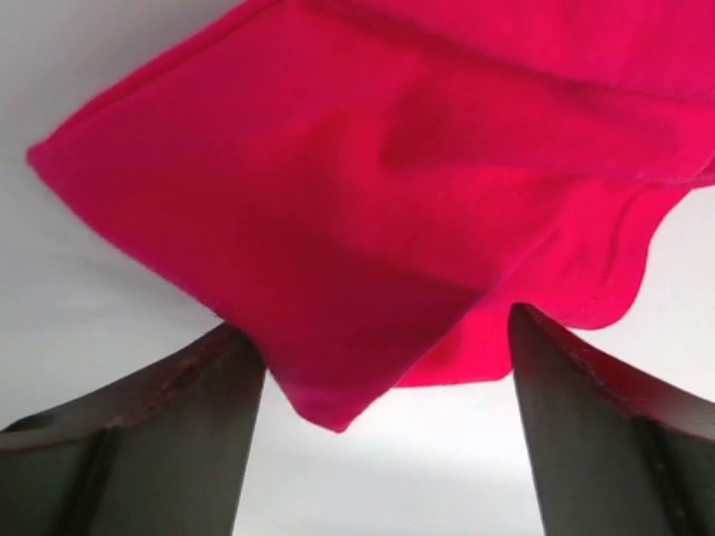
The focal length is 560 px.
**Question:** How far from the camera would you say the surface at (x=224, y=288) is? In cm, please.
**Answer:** Approximately 13.3 cm.

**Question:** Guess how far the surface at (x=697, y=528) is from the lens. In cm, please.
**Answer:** Close to 5.9 cm.

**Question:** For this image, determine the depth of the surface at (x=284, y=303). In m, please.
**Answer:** It's roughly 0.138 m from the lens.

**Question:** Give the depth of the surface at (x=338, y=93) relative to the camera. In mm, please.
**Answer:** Its depth is about 115 mm.

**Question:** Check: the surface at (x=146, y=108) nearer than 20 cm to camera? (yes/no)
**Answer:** yes

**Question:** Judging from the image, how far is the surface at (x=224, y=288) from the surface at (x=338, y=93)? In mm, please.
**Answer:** Looks like 52 mm.

